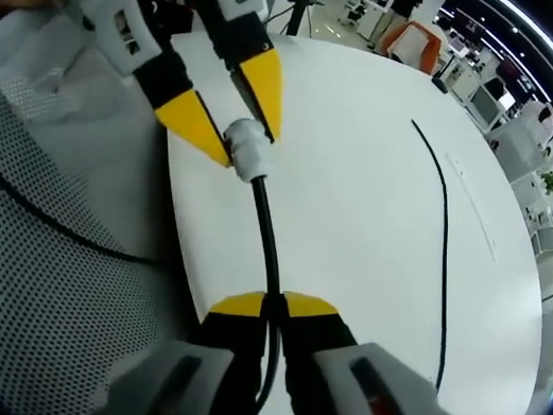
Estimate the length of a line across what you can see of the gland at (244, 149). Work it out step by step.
Real span ≈ 2.0 cm
Edges: (231, 155), (269, 140)
Apparent span = sqrt((269 - 231)^2 + (155 - 140)^2) = 41 px
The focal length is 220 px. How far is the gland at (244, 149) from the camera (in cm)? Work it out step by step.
Depth = focal length * real span / apparent span = 220 * 2.0 / 41 = 10.7 cm
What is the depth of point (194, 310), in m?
0.17
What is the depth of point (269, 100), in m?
0.10
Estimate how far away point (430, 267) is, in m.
0.25
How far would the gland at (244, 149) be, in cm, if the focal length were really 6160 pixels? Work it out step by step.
Depth = focal length * real span / apparent span = 6160 * 2.0 / 41 = 300.5 cm
